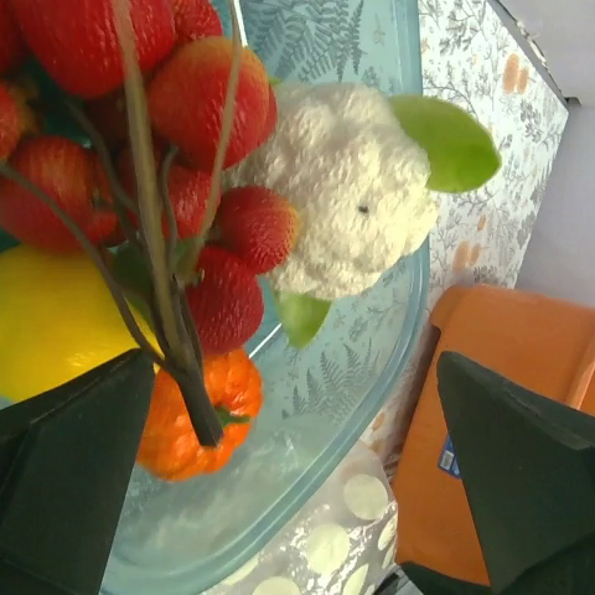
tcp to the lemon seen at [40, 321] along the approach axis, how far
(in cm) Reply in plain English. The approach-axis offset between the TCP and the lemon seen at [40, 321] is 1.3 cm.
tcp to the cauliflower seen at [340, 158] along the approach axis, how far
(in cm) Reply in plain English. The approach-axis offset between the TCP and the cauliflower seen at [340, 158] is 10.2 cm.
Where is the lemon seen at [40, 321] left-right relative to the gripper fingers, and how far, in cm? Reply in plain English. The off-center distance of the lemon seen at [40, 321] from the gripper centerline is 8.3 cm left.
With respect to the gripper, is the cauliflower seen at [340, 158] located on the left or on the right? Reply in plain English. With the gripper as reference, the cauliflower seen at [340, 158] sits to the right.
